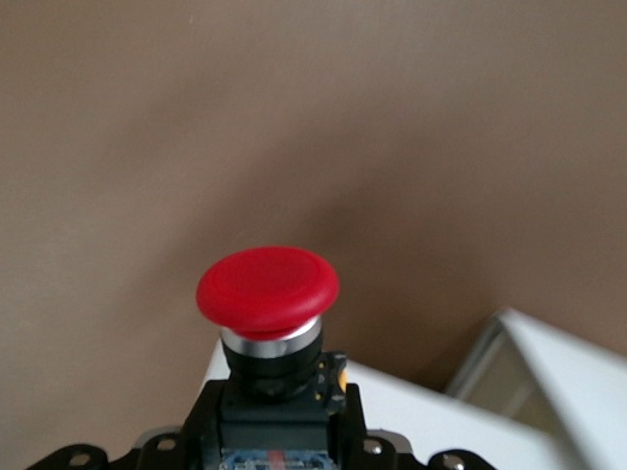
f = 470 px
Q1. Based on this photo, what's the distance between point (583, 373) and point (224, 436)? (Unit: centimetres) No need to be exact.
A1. ~31 centimetres

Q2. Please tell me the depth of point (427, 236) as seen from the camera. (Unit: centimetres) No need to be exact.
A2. ~37 centimetres

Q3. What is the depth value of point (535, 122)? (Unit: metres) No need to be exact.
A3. ~0.34 metres

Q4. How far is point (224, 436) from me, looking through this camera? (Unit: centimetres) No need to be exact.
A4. ~14 centimetres

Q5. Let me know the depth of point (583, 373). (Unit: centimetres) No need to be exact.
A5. ~34 centimetres

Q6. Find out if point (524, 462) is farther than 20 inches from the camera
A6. nope

